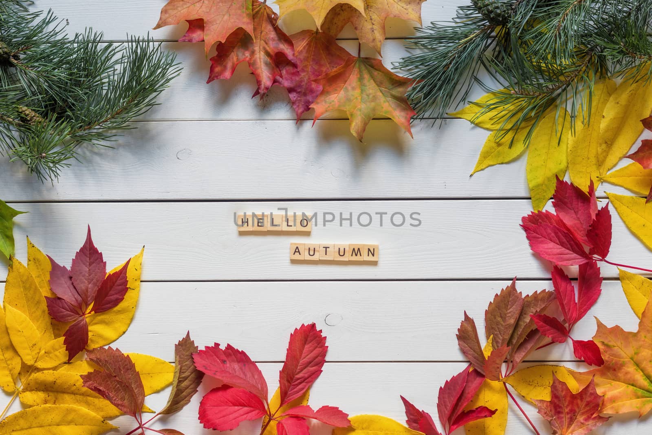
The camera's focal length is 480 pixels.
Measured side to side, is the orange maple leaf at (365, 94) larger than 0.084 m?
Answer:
yes
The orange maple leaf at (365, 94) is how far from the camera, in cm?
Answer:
60.2
